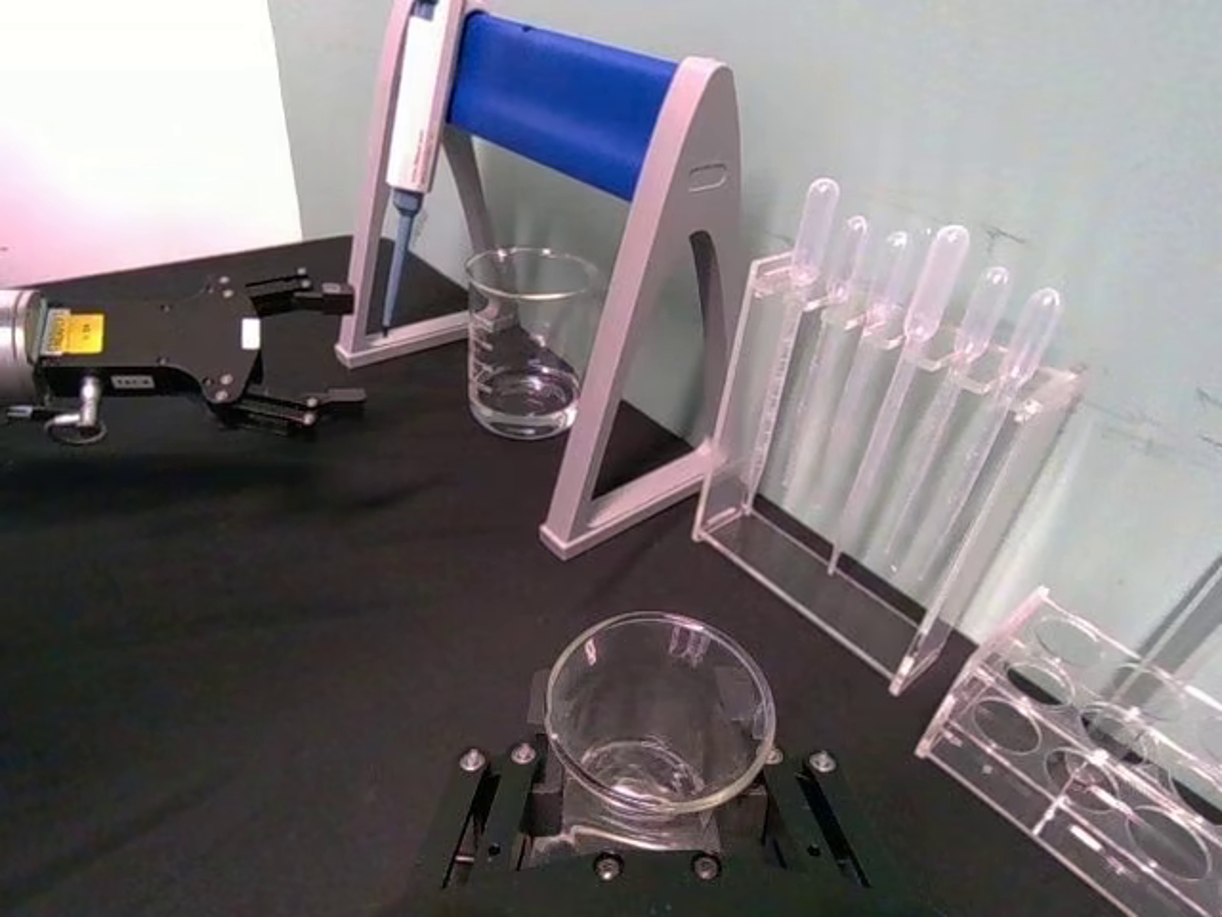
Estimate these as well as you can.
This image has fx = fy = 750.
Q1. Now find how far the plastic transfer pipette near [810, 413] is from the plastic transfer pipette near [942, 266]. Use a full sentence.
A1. A straight line from the plastic transfer pipette near [942, 266] to the plastic transfer pipette near [810, 413] would be 15.2 cm long.

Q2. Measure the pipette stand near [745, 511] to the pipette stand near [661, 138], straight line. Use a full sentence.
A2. Taking depth into account, the pipette stand near [745, 511] and the pipette stand near [661, 138] are 24.1 cm apart.

